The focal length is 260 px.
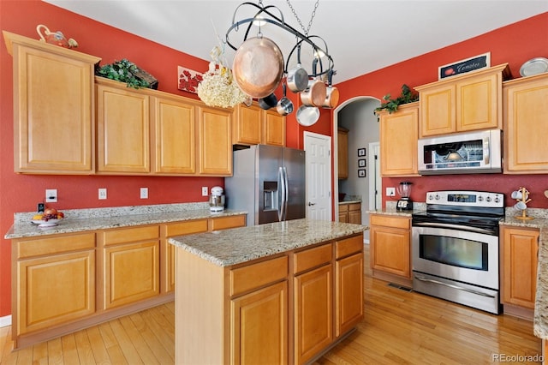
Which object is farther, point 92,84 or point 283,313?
point 92,84

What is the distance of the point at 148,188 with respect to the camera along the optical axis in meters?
3.18

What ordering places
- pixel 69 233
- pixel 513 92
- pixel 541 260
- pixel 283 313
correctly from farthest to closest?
pixel 513 92 → pixel 69 233 → pixel 283 313 → pixel 541 260

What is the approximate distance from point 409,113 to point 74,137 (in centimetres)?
379

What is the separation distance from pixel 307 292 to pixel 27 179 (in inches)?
108

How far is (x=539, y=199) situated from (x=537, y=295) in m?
2.69

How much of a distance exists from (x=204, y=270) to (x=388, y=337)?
1.74 meters

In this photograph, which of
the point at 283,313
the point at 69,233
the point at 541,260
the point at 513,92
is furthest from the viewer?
the point at 513,92

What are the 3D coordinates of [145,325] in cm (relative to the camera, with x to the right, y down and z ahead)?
(-120, 132, 239)

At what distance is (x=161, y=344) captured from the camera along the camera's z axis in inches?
82.5

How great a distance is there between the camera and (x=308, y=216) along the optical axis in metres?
4.37

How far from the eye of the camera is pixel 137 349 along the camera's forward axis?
2043 millimetres

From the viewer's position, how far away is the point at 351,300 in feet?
6.91

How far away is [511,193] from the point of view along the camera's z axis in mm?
2855

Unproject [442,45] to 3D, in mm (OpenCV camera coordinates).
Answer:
(2199, -1785, 3367)

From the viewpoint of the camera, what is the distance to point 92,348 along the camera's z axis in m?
2.05

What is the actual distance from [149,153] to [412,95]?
352cm

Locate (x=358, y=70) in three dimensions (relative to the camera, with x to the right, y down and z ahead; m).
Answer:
(1.34, -1.78, 4.11)

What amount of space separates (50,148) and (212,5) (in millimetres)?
2007

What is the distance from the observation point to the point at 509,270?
245cm

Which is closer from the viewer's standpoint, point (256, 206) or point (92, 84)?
point (92, 84)

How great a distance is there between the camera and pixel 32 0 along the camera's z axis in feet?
8.10

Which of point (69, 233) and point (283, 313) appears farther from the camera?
point (69, 233)
